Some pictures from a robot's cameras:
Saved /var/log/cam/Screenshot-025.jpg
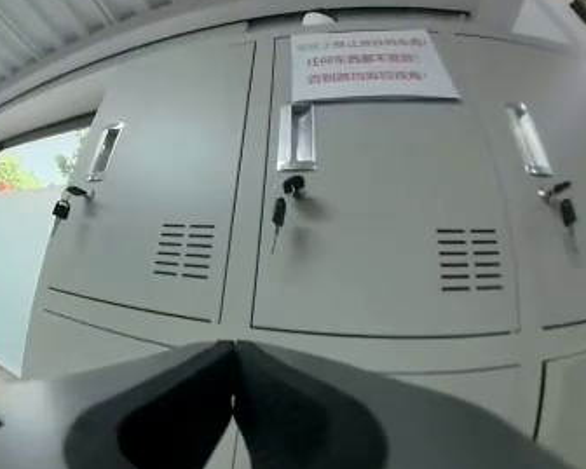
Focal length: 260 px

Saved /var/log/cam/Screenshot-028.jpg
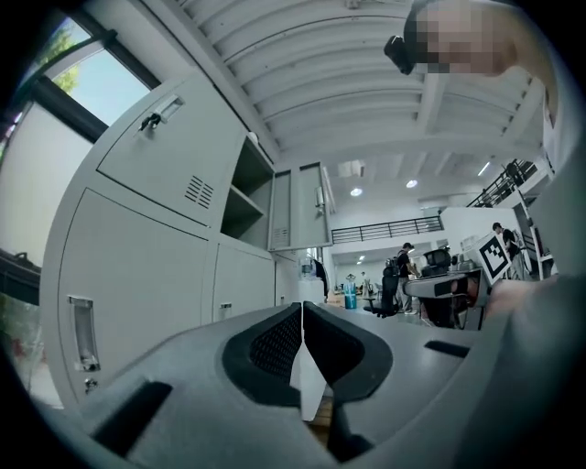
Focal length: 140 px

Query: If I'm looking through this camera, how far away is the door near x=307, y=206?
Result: 56.3 centimetres
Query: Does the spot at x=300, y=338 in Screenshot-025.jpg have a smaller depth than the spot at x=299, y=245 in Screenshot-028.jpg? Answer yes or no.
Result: yes
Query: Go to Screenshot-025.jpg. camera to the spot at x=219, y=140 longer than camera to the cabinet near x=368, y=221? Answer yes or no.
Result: yes
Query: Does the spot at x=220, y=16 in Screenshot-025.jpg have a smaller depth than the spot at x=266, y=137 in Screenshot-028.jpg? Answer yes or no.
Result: yes
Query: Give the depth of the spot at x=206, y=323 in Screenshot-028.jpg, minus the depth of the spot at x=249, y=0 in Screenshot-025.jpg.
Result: -71.6 centimetres
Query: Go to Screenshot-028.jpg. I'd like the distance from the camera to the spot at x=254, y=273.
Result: 44.0 centimetres
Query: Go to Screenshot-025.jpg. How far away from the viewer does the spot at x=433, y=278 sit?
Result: 24.3 centimetres
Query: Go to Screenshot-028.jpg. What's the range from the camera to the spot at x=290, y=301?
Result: 65.9 centimetres
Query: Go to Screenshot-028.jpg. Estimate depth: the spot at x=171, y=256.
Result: 20.7 centimetres
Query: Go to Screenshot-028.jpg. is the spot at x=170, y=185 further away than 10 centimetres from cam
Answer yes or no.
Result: yes
